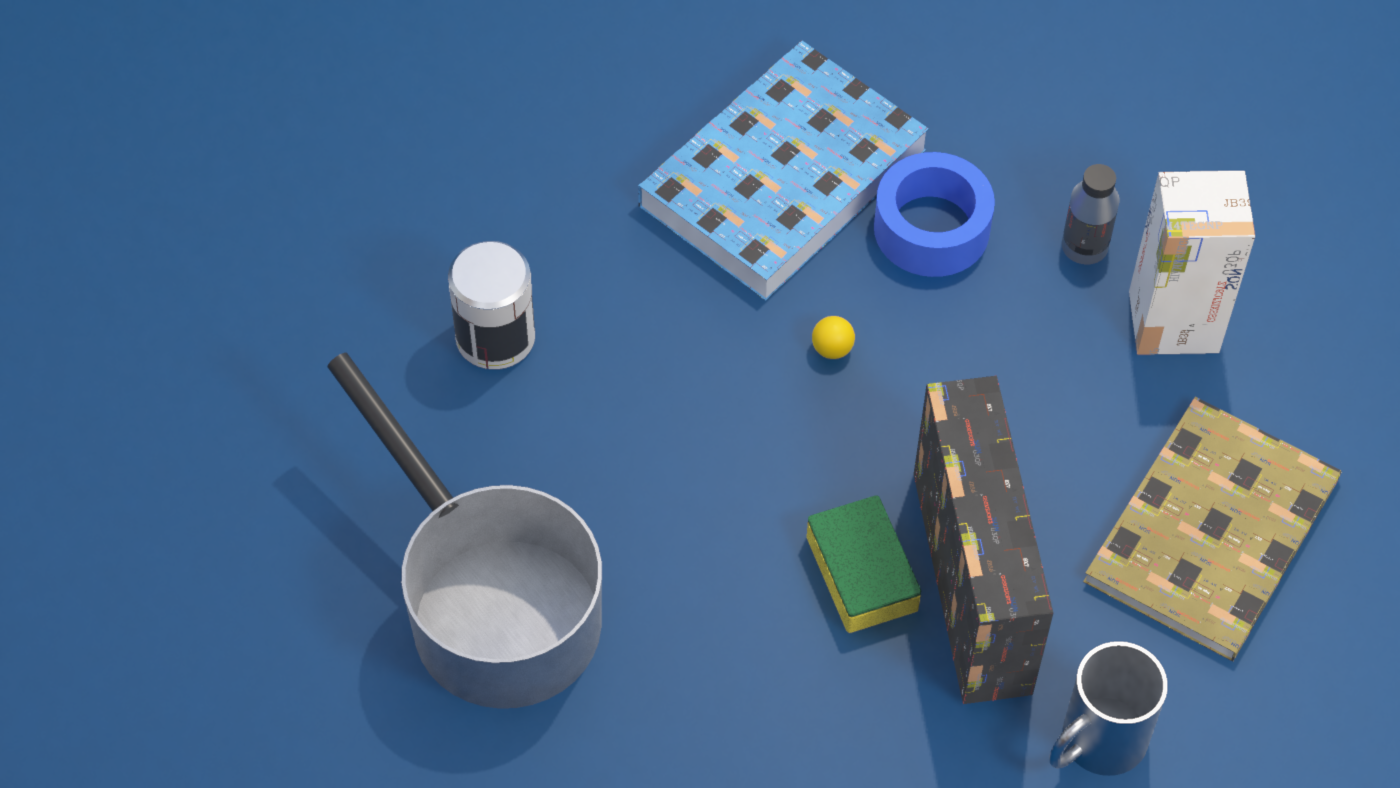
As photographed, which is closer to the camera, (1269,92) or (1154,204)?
(1154,204)

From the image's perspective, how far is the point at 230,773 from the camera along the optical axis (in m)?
2.366

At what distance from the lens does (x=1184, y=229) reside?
2436 mm

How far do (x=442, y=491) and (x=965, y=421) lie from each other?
454 mm

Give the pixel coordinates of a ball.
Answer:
(833, 337)

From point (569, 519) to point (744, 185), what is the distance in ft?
1.382

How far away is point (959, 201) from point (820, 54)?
0.207m

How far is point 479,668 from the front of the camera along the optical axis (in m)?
2.332

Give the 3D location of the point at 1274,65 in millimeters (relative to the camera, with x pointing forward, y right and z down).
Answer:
(2776, 573, -328)

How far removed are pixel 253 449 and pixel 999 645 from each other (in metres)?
0.709

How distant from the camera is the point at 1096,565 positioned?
2458 millimetres

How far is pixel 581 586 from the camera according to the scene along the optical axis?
2.458 meters

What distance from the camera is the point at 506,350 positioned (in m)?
2.553

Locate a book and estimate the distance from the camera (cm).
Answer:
(781, 169), 266.0 cm

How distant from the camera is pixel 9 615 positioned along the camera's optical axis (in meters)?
2.444

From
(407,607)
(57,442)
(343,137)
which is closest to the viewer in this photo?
(407,607)

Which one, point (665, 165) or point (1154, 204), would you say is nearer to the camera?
point (1154, 204)

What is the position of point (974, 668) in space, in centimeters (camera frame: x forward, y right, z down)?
(234.6, 23.1, 23.1)

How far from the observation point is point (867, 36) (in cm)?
279.1
